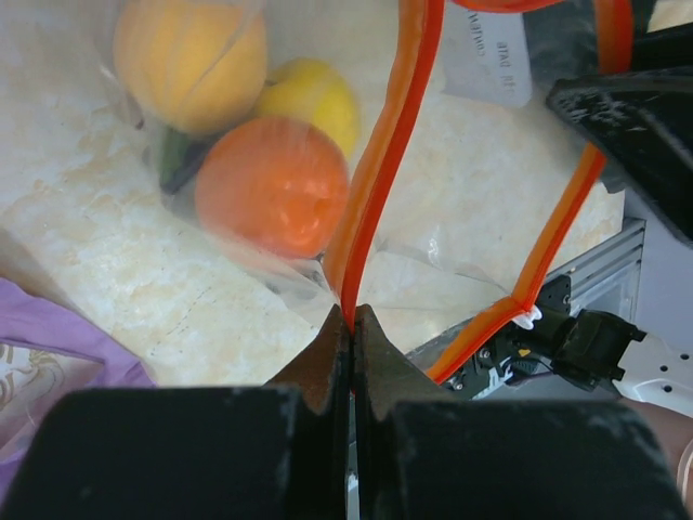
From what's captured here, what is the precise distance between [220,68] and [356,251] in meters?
0.17

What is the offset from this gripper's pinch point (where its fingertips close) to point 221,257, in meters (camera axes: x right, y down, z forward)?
(-0.106, -0.022, 0.190)

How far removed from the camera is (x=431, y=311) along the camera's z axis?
1.591 ft

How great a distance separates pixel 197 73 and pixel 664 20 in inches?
13.60

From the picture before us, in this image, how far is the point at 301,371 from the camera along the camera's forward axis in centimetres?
8.9

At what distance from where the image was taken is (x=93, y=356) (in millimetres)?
303

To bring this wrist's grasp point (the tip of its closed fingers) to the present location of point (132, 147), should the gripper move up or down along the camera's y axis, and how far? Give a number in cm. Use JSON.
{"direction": "up", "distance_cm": 9.6}

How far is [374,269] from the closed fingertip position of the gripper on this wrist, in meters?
0.28

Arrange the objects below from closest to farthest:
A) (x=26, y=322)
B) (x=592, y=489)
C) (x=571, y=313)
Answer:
1. (x=592, y=489)
2. (x=26, y=322)
3. (x=571, y=313)

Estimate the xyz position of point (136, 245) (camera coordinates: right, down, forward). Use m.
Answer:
(-0.155, -0.011, 0.303)

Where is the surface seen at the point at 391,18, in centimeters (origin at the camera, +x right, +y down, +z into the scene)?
(3.4, -20.8, 36.2)

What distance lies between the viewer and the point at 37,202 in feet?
0.87

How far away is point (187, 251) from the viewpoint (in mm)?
324

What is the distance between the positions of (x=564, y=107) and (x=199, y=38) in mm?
181

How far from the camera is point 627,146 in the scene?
15.9 cm

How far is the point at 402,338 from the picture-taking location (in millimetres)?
471

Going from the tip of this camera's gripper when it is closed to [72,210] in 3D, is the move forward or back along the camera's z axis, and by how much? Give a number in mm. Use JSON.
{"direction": "forward", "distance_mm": 128}

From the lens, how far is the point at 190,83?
224mm

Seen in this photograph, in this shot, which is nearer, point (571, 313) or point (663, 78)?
point (663, 78)

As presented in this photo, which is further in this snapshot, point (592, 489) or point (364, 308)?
point (364, 308)

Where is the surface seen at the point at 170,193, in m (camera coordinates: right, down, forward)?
(-0.132, -0.049, 0.306)

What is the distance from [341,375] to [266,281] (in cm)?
28.4

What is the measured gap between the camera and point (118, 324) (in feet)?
1.02

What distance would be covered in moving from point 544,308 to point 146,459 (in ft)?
1.93

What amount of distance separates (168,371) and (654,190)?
340 millimetres

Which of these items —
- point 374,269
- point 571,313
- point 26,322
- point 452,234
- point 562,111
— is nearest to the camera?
point 562,111

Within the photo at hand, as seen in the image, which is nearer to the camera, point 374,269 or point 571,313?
point 374,269
